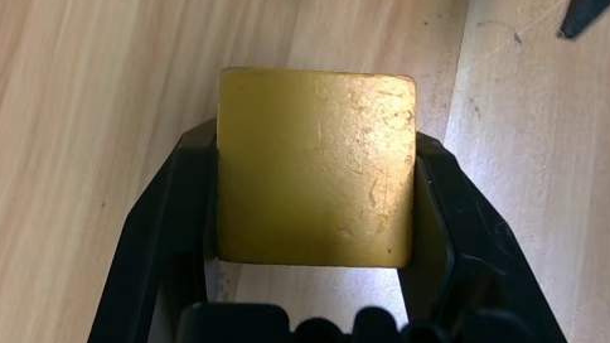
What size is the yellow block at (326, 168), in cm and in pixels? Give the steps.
Real size ≈ 3.9 cm
Opposite edges: (218, 165), (412, 171)
Apparent size = √((412 - 218)² + (171 - 165)²) = 194 px
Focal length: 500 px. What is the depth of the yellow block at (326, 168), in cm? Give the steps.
Depth = focal length · real size / apparent size = 500 · 3.9 / 194 = 10.1 cm
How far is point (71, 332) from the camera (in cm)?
23.1
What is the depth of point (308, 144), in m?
0.100
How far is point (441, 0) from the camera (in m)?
0.239
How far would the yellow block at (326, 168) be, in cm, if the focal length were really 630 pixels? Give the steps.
Depth = focal length · real size / apparent size = 630 · 3.9 / 194 = 12.7 cm
